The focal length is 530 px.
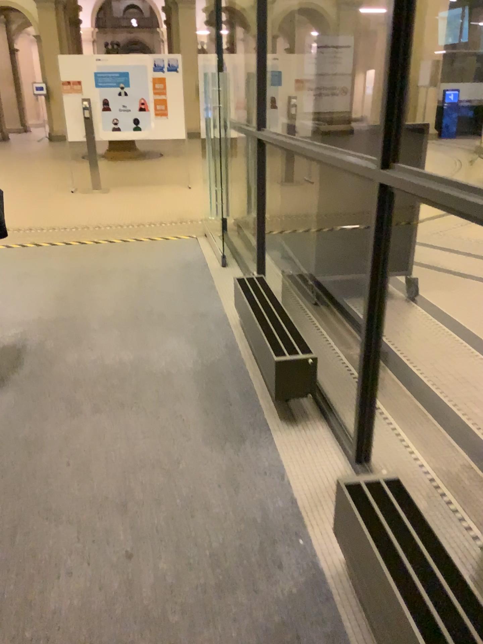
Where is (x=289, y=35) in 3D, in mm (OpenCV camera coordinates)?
(416, -2382, 4535)

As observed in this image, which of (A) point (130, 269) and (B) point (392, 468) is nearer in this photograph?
(B) point (392, 468)

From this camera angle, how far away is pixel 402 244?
1.61m

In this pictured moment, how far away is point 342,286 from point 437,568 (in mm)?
2894

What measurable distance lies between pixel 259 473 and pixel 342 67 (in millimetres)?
3739

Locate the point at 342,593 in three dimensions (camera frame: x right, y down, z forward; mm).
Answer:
(299, 820, 1566)

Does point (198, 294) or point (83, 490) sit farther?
point (198, 294)

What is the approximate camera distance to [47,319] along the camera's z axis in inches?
141

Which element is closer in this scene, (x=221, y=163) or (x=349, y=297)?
(x=349, y=297)

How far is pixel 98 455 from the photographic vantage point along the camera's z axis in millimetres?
2201

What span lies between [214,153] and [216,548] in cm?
341

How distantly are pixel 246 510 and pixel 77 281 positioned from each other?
2900mm

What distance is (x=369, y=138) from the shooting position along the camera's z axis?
13.6 ft

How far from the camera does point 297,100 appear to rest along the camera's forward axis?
4719 millimetres

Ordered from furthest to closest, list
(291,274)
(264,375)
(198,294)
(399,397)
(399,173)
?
(198,294) > (291,274) > (264,375) > (399,397) > (399,173)

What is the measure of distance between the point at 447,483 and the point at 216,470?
869 mm

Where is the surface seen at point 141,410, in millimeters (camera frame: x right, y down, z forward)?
(-472, 451, 2525)

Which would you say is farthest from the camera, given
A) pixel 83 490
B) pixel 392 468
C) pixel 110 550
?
pixel 392 468

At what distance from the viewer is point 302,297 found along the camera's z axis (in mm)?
3332

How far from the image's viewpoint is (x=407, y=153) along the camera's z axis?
3684mm

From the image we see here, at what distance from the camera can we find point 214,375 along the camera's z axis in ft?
9.28

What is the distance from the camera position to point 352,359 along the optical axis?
98.5 inches

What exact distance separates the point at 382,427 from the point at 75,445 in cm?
136
